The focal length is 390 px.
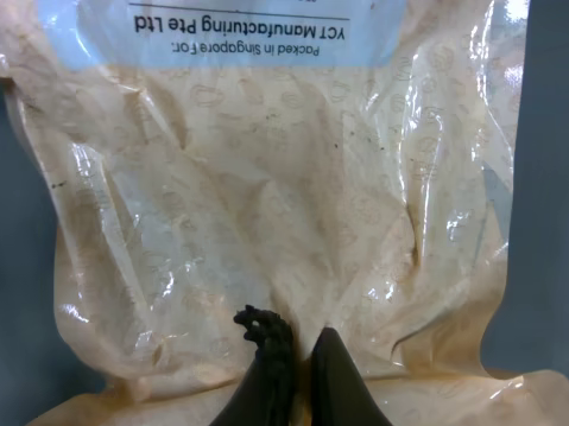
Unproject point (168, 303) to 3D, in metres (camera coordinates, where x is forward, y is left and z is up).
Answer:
(0.123, 0.037, -0.028)

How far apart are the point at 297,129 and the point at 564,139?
0.10 m

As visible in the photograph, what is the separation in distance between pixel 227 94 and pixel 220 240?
0.04 metres

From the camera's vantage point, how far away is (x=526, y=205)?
138mm

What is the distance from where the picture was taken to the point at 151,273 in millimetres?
123

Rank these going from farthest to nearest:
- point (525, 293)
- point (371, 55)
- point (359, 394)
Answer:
point (525, 293) → point (371, 55) → point (359, 394)

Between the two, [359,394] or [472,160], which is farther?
[472,160]

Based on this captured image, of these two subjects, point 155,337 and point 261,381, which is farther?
point 155,337

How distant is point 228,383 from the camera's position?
0.12 metres

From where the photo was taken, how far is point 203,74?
0.381 ft

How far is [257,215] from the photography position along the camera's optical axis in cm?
12.3

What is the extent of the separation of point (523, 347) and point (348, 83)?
12.9cm

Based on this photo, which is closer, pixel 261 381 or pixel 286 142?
pixel 261 381

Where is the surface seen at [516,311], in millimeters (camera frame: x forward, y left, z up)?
(149, -93, -40)

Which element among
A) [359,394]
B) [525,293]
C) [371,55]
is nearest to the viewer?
[359,394]

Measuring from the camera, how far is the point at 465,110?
0.13 m

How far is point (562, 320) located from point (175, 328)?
6.08 inches

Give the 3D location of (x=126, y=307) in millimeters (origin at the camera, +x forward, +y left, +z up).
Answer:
(124, 50, -30)

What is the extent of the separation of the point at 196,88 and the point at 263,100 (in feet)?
0.07

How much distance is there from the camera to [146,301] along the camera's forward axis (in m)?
0.12

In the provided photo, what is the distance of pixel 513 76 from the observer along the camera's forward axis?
125 mm

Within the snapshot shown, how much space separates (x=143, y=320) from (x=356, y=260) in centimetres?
7.1

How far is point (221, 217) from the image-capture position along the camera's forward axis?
0.401ft
